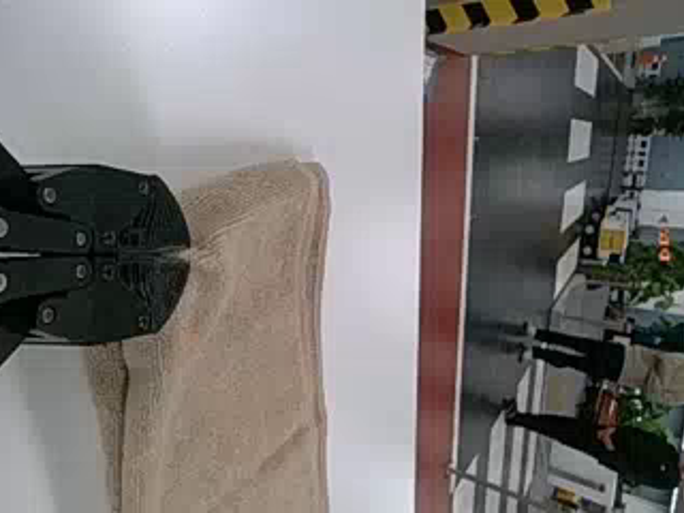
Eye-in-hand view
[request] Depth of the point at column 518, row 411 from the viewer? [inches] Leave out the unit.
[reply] 207.5
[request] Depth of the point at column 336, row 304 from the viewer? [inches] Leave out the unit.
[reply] 16.3
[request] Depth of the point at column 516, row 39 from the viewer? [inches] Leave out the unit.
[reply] 88.1
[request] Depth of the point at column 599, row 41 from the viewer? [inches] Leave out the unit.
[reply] 88.7
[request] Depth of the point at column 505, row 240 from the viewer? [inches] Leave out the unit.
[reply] 158.1
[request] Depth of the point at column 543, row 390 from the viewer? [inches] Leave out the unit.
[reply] 257.0
